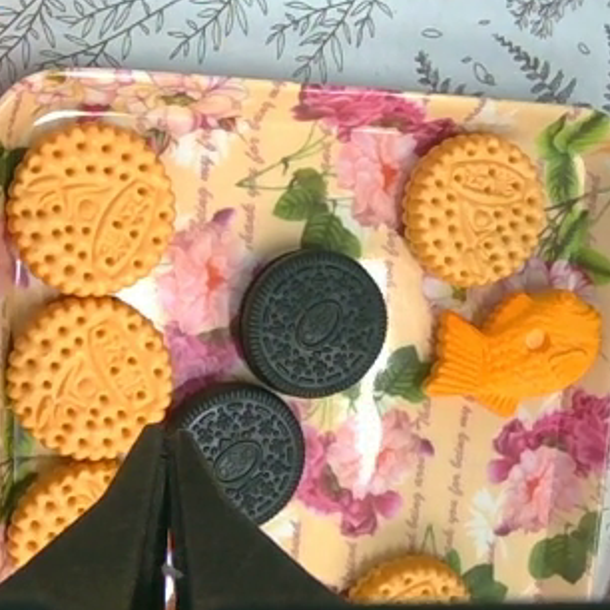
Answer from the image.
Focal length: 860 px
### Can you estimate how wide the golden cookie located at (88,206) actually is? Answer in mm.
The width across the golden cookie located at (88,206) works out to 46mm.

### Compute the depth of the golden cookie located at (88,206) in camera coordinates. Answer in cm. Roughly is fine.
Seen from the camera, the golden cookie located at (88,206) lies at a depth of 24cm.

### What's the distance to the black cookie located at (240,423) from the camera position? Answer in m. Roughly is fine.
From the lens, the black cookie located at (240,423) is about 0.26m away.

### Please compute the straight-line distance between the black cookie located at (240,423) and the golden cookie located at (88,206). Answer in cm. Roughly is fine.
A straight line from the black cookie located at (240,423) to the golden cookie located at (88,206) would be 8cm long.

